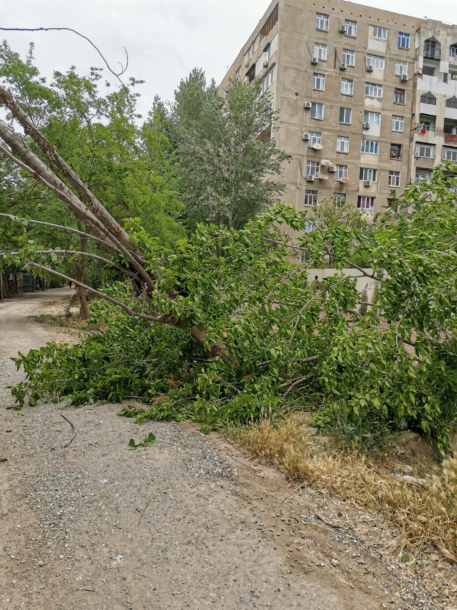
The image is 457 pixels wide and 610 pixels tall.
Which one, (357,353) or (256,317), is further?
(256,317)

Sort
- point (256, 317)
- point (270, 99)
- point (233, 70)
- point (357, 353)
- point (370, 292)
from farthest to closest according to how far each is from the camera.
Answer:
point (233, 70) > point (270, 99) > point (370, 292) > point (256, 317) > point (357, 353)

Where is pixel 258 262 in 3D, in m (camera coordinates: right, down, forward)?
(0.37, -0.51, 4.99)

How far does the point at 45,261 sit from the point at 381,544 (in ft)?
14.5

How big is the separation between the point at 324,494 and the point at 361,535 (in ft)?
1.63

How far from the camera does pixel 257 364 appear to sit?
5.30 meters

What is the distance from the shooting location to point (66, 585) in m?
2.36

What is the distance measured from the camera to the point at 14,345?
399 inches

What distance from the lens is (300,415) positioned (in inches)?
194

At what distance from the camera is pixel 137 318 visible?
20.2 feet

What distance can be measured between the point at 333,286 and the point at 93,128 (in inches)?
447

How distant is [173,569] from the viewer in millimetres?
2518

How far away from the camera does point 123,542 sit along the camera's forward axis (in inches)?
107

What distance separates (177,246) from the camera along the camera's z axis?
529cm

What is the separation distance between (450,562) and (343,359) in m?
1.82

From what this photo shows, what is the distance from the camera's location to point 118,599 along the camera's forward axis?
7.48ft

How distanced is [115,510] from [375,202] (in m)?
29.3

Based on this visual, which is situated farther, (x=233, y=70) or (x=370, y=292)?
(x=233, y=70)

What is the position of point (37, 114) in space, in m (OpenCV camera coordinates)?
(-6.09, -6.06, 13.11)

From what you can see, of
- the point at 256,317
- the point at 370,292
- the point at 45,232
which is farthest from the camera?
the point at 370,292

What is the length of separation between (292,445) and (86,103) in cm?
1385

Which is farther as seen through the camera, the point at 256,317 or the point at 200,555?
the point at 256,317

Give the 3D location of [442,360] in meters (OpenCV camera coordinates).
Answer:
(2.19, 0.56, 4.21)
